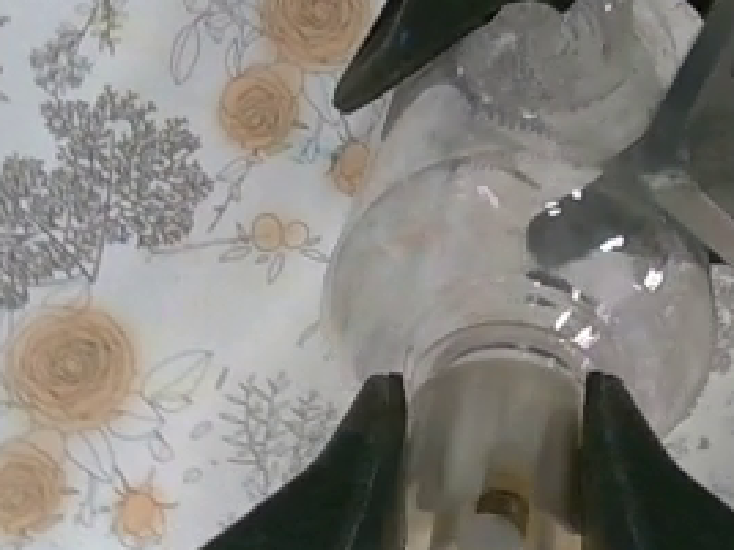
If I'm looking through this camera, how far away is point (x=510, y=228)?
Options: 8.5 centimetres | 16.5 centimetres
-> 16.5 centimetres
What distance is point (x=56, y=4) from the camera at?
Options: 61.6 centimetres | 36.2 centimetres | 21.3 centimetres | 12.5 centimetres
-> 36.2 centimetres
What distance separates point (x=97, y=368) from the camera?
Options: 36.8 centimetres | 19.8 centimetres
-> 36.8 centimetres
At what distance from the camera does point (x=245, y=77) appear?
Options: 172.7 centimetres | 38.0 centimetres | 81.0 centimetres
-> 38.0 centimetres
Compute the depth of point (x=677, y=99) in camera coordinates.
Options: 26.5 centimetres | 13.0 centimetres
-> 13.0 centimetres
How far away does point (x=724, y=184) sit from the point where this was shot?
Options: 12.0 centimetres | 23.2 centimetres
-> 12.0 centimetres
